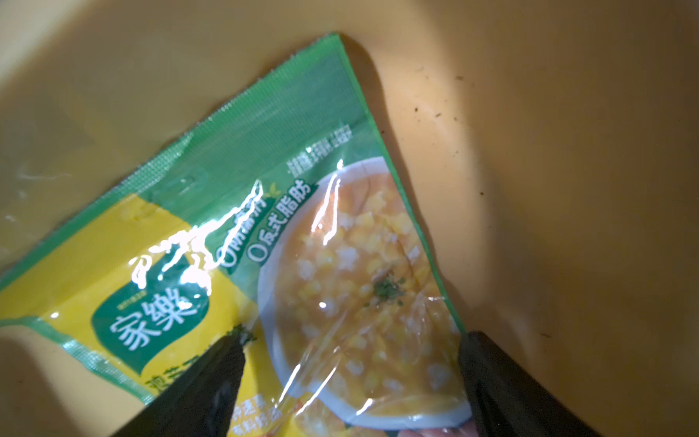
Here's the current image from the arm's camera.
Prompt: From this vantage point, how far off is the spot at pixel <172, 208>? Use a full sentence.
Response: Seen from the camera, the spot at pixel <172, 208> lies at a depth of 9.3 centimeters.

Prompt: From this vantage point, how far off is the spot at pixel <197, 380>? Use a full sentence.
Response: Seen from the camera, the spot at pixel <197, 380> lies at a depth of 7.9 centimeters.

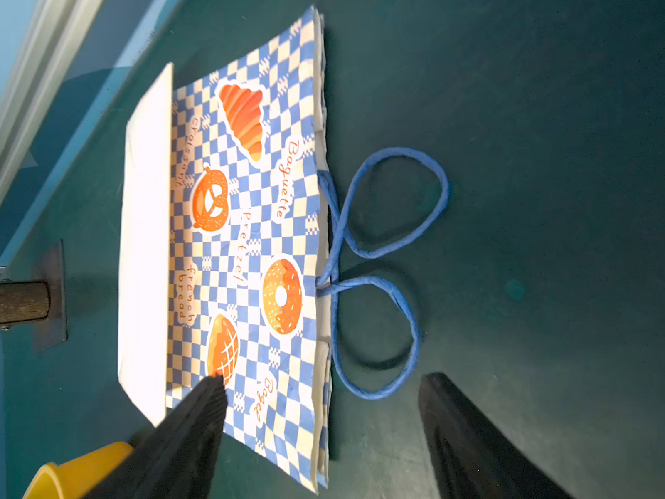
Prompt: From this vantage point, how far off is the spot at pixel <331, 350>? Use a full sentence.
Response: Seen from the camera, the spot at pixel <331, 350> lies at a depth of 17.8 centimeters.

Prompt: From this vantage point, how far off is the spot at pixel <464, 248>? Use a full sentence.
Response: Seen from the camera, the spot at pixel <464, 248> lies at a depth of 14.3 centimeters.

